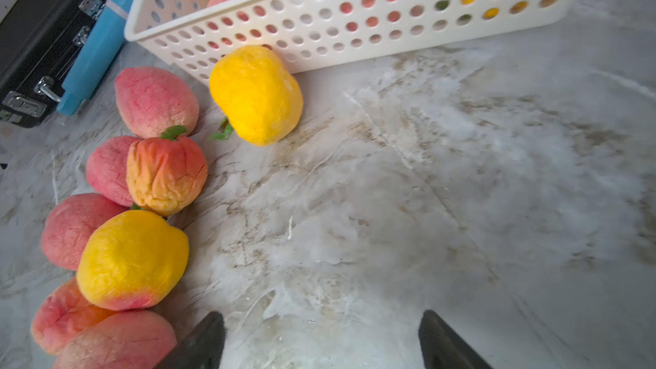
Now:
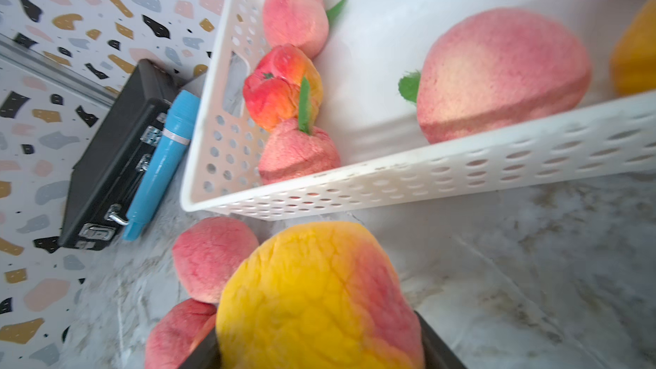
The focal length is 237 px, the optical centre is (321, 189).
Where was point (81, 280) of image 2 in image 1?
[3, 165]
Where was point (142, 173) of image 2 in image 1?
[80, 46]
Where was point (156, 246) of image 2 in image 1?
[96, 120]
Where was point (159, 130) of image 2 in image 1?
[101, 2]
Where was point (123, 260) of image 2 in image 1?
[57, 137]
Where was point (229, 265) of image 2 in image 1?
[168, 103]
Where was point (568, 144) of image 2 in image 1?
out of view
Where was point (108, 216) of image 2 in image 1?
[38, 88]
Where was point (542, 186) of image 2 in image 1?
[399, 55]
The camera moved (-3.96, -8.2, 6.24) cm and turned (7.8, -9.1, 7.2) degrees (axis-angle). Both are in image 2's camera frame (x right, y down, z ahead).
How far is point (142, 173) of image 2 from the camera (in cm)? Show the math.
Same point in image 1: (80, 46)
Lens distortion: small, but non-square pixels can throw off triangulation
Depth ≈ 39.5 cm
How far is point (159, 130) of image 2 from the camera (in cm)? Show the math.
Same point in image 1: (101, 2)
Lens distortion: small, but non-square pixels can throw off triangulation
Depth ≈ 37.1 cm
